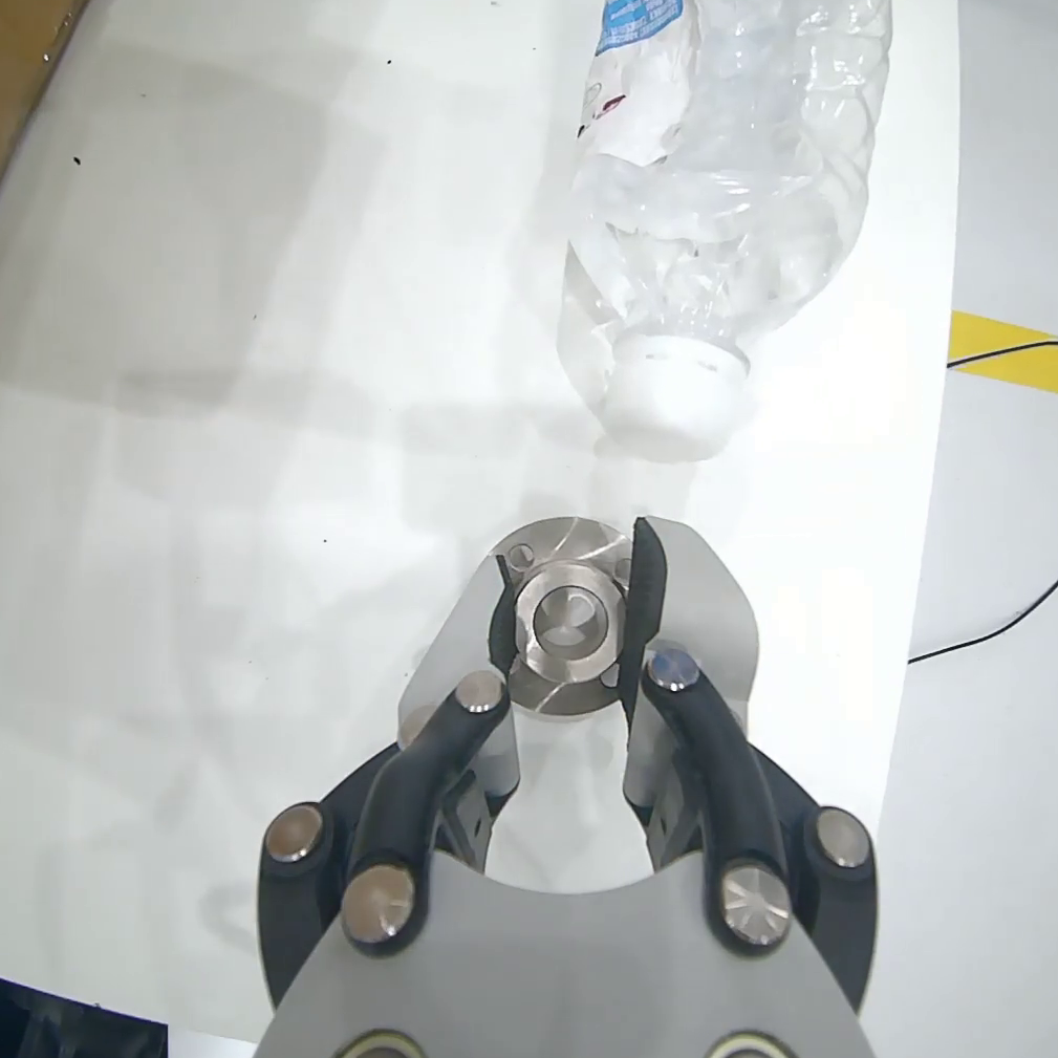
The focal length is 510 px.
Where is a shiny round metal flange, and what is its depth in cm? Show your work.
Pixel: (568, 568)
Edge pixels: (559, 518), (580, 714)
Apparent span = sqrt((580 - 559)**2 + (714 - 518)**2) = 197 px
Real span ~ 4.9 cm
Distance from the camera = focal length * real span / apparent span = 510 * 4.9 / 197 = 12.7 cm
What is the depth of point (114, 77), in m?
0.148
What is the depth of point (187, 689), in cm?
14.7
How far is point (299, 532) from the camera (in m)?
0.149
